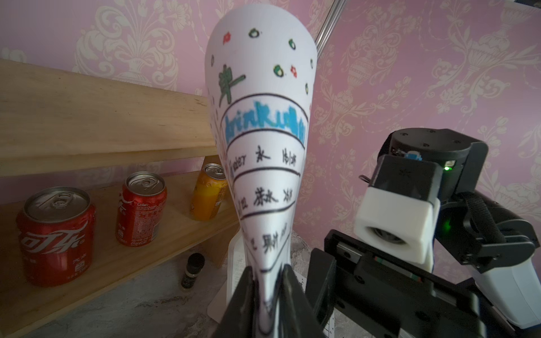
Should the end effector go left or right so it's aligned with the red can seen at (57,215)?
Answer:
Left, I think.
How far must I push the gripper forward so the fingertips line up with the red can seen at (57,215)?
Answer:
Estimated 10.4 centimetres.
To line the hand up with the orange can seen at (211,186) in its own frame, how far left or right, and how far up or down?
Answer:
Shift 11.6 centimetres left and 12.1 centimetres down.
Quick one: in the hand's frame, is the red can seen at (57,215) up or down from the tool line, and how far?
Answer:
Shift 5.4 centimetres down.
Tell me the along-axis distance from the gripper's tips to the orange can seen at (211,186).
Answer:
26.6 centimetres more.
